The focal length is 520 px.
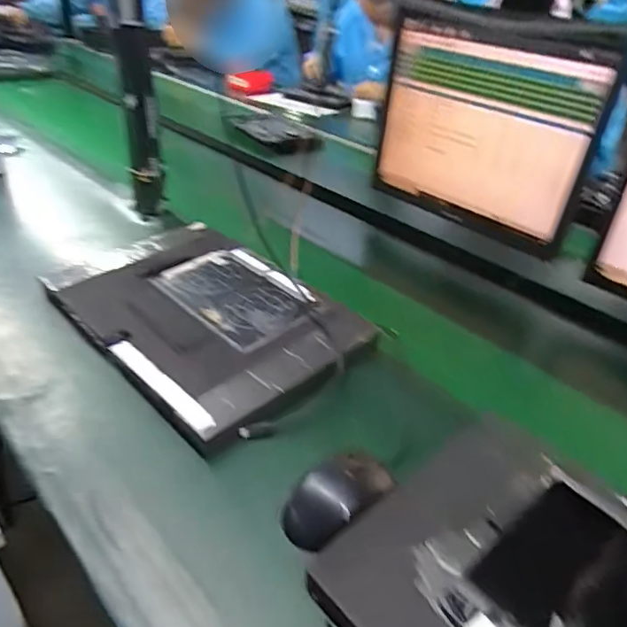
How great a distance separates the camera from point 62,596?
3.688 feet

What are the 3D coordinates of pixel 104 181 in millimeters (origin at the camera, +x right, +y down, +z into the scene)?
(-386, -244, 963)

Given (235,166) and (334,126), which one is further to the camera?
(334,126)

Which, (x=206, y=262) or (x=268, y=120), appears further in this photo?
(x=268, y=120)

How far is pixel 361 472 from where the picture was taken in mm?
465

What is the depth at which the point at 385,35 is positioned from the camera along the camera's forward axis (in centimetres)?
158.7

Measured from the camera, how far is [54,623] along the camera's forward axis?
1.107 metres

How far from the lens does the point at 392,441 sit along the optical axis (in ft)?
1.715

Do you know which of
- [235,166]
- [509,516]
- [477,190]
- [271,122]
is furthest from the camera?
[271,122]

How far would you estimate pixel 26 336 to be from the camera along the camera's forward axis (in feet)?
2.132

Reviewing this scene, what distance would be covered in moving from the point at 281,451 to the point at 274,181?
69.7 centimetres

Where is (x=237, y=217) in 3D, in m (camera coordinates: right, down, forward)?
(-0.160, -0.203, 1.101)

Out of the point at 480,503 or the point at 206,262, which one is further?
the point at 206,262

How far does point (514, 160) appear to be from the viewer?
2.407ft

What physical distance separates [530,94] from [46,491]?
2.466ft

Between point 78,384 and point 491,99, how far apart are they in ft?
2.218

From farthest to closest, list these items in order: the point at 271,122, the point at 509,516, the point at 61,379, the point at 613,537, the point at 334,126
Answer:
the point at 334,126, the point at 271,122, the point at 61,379, the point at 613,537, the point at 509,516

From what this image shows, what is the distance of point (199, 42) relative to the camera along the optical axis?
1.678m

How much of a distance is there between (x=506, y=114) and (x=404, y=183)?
0.206 m

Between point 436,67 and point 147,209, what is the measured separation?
527 millimetres

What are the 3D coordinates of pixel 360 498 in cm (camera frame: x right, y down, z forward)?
(4.1, 15.9, 44.9)

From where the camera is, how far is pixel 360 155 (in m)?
1.211

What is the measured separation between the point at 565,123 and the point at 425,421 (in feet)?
1.464
